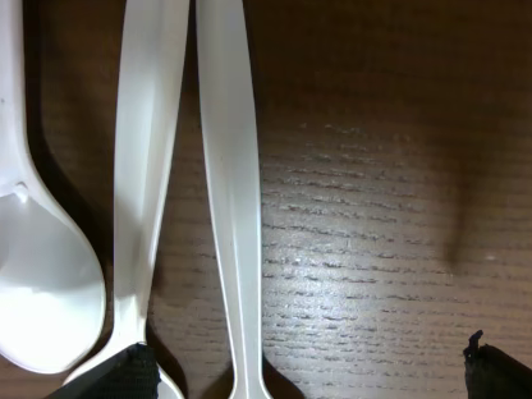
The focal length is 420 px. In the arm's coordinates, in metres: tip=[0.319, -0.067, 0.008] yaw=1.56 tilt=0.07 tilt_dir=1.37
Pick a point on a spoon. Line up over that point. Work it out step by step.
Spoon: at (21, 270)
Going straight down, the gripper lands at: (298, 311)
Error right in the picture ≈ -0.065 m
Error up in the picture ≈ 0.019 m
Picture right, in the arm's axes = (cos(yaw), sin(yaw)) = (cos(1.56), sin(1.56)) = (0.011, 1.000)
Picture up, in the arm's axes = (-sin(yaw), cos(yaw)) = (-1.000, 0.011)
Move = error right × picture right + error up × picture up = -0.065 × (0.011, 1.000) + 0.019 × (-1.000, 0.011) = (-0.020, -0.065) m
Goal = tip + move = (0.319, -0.067) + (-0.020, -0.065) = (0.299, -0.132) m
Length of the move = √((-0.020)² + (-0.065)²) = 0.068 m
Lined up already (within 0.02 m)? 0.068 ≥ 0.02, so no
